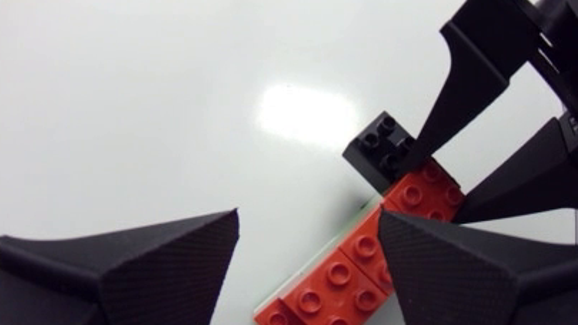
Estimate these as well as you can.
[request] Say which is more distant from the camera: the spot at pixel x=497, y=36 or the spot at pixel x=378, y=261. Answer in JSON.
[reply] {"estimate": "spot at pixel x=378, y=261"}
[request] I need the actual distance from the spot at pixel x=534, y=42 to the spot at pixel x=485, y=197, not the on-screen one. [cm] Answer in JSON.
[reply] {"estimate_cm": 7}
[request] The spot at pixel x=534, y=42 — depth (cm)? Answer in JSON.
[reply] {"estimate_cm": 8}
[request] So how far away from us is the spot at pixel x=227, y=223 in this picture (cm)? Answer in JSON.
[reply] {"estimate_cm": 12}
